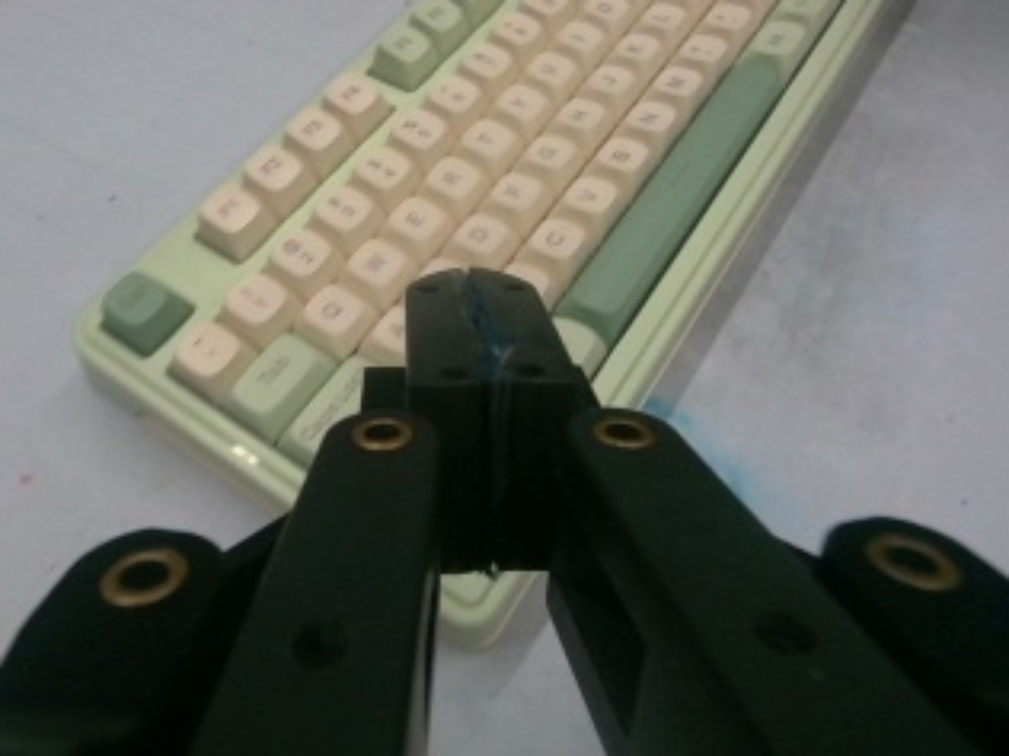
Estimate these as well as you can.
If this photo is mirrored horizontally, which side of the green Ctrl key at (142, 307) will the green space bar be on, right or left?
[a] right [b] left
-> [b] left
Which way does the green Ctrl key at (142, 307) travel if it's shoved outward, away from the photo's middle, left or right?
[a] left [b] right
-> [a] left
